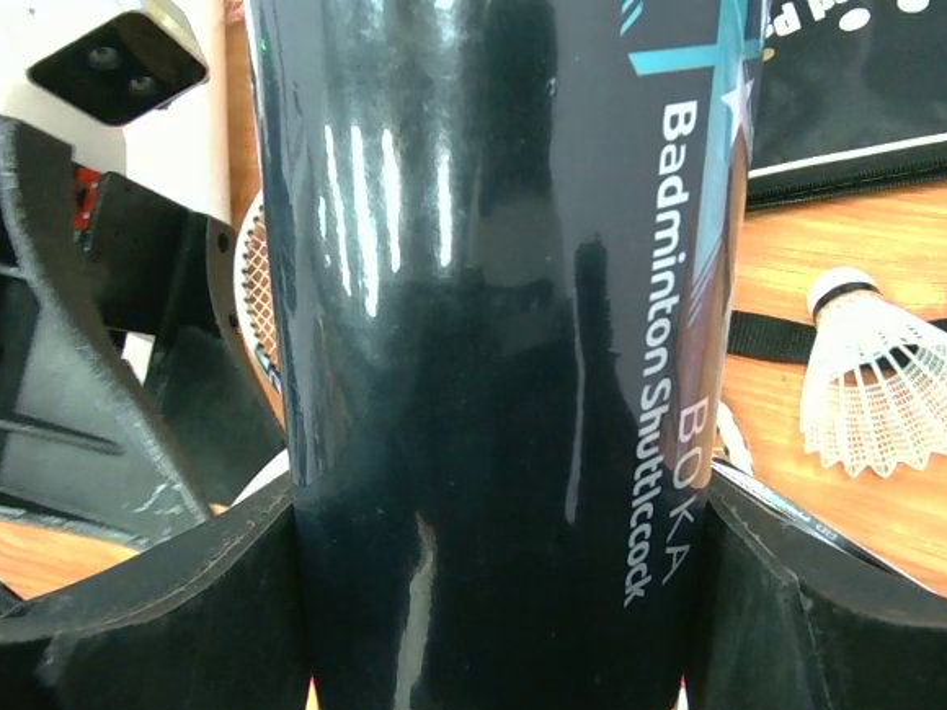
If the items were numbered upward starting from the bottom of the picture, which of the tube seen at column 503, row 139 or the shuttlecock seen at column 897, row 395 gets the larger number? the tube
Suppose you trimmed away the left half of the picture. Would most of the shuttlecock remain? yes
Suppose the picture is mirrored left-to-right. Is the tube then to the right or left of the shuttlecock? right
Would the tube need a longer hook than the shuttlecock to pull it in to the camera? no
